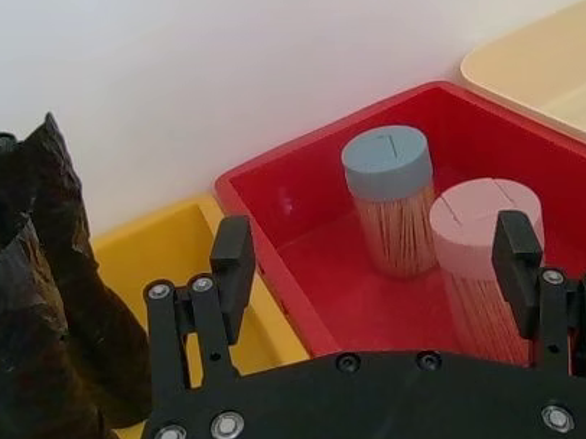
Measured from the camera, the farther of pixel (95,18) and pixel (227,179) is pixel (227,179).
Measured from the camera, the farther of pixel (0,181) and pixel (331,45) is pixel (331,45).
Measured from the camera, the farther of pixel (518,289) and pixel (488,263) is pixel (488,263).
The distance between the lens and pixel (352,241) is 401 millimeters.
